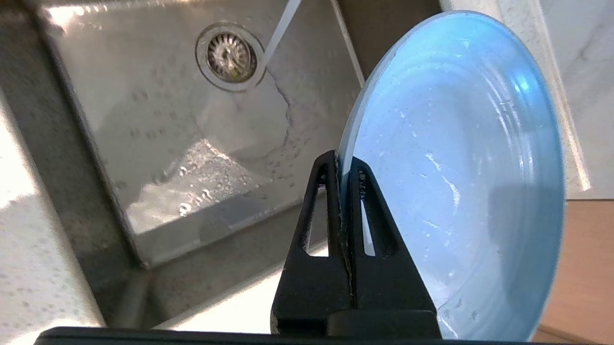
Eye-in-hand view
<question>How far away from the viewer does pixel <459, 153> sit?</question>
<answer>19.4 cm</answer>
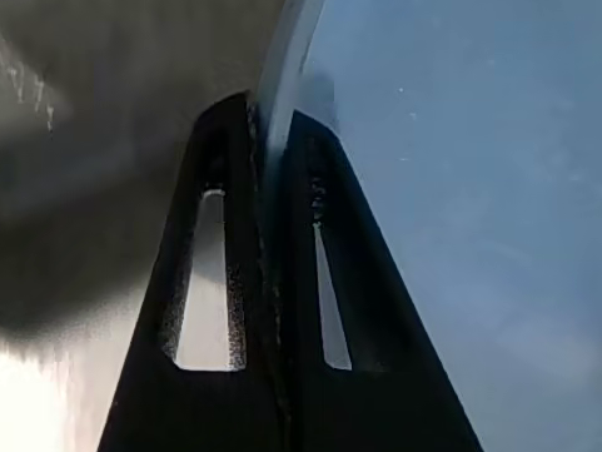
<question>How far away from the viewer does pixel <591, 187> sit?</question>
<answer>19.7 cm</answer>
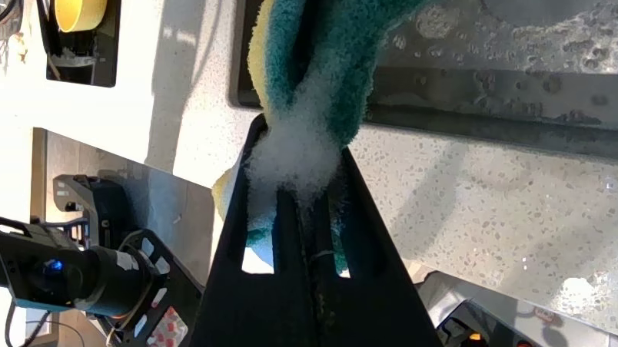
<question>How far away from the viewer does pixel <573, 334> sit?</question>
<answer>91.7 cm</answer>
